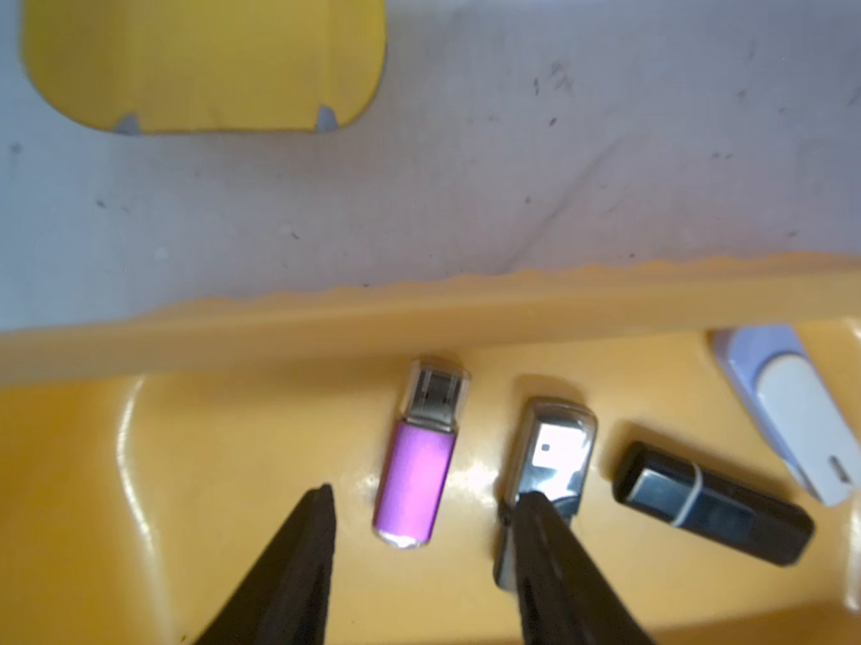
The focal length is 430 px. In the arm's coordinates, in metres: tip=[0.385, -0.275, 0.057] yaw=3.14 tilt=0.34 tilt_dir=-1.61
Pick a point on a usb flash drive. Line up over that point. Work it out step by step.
Usb flash drive: at (425, 434)
Where the gripper would land: (430, 462)
Offset right in the picture ≈ -0.001 m
Offset up in the picture ≈ 0.007 m
Picture right, in the arm's axes = (cos(yaw), sin(yaw)) = (cos(3.14), sin(3.14)) = (-1.000, 0.002)
Picture up, in the arm's axes = (-sin(yaw), cos(yaw)) = (-0.002, -1.000)
Move = offset right × picture right + offset up × picture up = -0.001 × (-1.000, 0.002) + 0.007 × (-0.002, -1.000) = (0.001, -0.007) m
Goal = tip + move = (0.385, -0.275) + (0.001, -0.007) = (0.386, -0.282) m
Length of the move = √(0.001² + (-0.007)²) = 0.007 m
Already lined up (within 0.02 m)? 0.007 < 0.02, so yes
